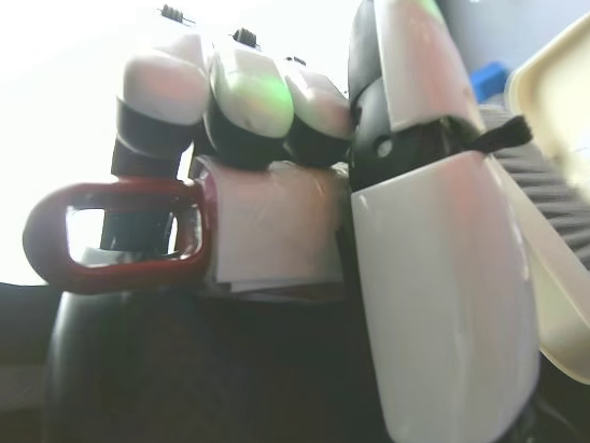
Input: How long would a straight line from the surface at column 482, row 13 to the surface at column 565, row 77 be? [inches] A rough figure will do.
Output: It's about 5 inches.
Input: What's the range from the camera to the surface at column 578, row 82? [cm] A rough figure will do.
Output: Roughly 24 centimeters from the viewpoint.
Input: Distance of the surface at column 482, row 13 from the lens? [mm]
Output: Roughly 321 millimeters from the viewpoint.
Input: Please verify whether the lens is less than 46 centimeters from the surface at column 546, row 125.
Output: yes
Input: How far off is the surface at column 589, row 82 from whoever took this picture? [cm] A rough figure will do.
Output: Maybe 23 centimeters.
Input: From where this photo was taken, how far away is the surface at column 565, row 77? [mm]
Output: It's 251 millimeters away.
